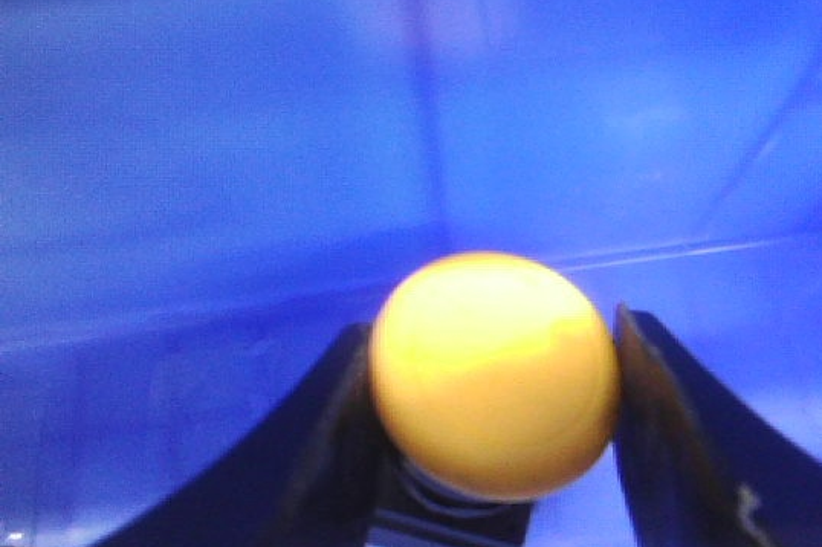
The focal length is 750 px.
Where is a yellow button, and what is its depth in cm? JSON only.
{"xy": [494, 362], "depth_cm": 10.8}
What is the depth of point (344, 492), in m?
0.09
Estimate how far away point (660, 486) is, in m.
0.10
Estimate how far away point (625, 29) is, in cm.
11.5
